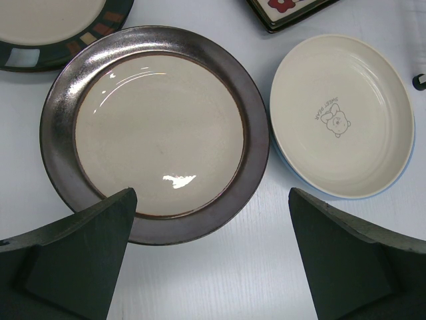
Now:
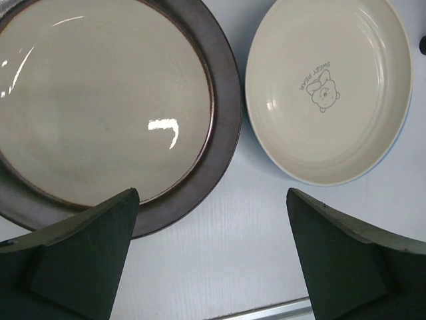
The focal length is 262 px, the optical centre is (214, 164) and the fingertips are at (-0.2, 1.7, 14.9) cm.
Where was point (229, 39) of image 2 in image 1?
[255, 81]
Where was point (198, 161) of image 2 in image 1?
[236, 176]
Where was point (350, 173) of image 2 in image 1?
[374, 187]
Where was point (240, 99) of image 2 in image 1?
[267, 124]
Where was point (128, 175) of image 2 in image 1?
[178, 190]
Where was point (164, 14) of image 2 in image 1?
[205, 67]
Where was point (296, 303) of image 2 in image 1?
out of view
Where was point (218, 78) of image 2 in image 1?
[248, 110]
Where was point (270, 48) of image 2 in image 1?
[287, 87]
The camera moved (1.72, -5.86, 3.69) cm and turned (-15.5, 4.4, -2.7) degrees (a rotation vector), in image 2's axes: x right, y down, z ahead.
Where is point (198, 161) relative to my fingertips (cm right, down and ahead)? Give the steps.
Match in image 1: (236, 176)
Lens distortion: small
With the camera's turn undone = (236, 176) rotated by (15.5, -4.4, 2.7) degrees = (217, 105)
Parallax in y = 105 − 161 = -56 px
Pixels from centre = 105 − 164 = -59 px
Depth = (focal length × move down − pixels from centre × move ahead) ÷ parallax = (262 × (-5.86) − (-59) × 3.69) ÷ (-56) = (-1535.32 − (-217.71)) ÷ (-56) = -1317.61 ÷ (-56) = 23.5 cm
Right of the camera = (x − centre x) × depth ÷ focal length = (198 − 214) × 23.5 ÷ 262 = -1.4 cm
Down from the camera = (y − centre y) × depth ÷ focal length = (161 − 164) × 23.5 ÷ 262 = -0.3 cm
Offset = (right, down, depth) − fingertips = (-1.4, -0.3, 23.5) − (-0.2, 1.7, 14.9) = (-1.2, -2.0, 8.6) cm
Between the fingers? no
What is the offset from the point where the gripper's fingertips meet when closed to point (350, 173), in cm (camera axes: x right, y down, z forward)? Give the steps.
Match in image 1: (374, 187)
Lens distortion: small
With the camera's turn undone = (374, 187) rotated by (15.5, -4.4, 2.7) degrees = (349, 123)
Parallax in y = 123 − 173 = -50 px
Pixels from centre = 123 − 164 = -41 px
Depth = (focal length × move down − pixels from centre × move ahead) ÷ parallax = (262 × (-5.86) − (-41) × 3.69) ÷ (-50) = (-1535.32 − (-151.29)) ÷ (-50) = -1384.03 ÷ (-50) = 27.7 cm
Right of the camera = (x − centre x) × depth ÷ focal length = (350 − 214) × 27.7 ÷ 262 = 14.4 cm
Down from the camera = (y − centre y) × depth ÷ focal length = (173 − 164) × 27.7 ÷ 262 = 1.0 cm
Offset = (right, down, depth) − fingertips = (14.4, 1.0, 27.7) − (-0.2, 1.7, 14.9) = (14.6, -0.7, 12.8) cm
Between the fingers? no
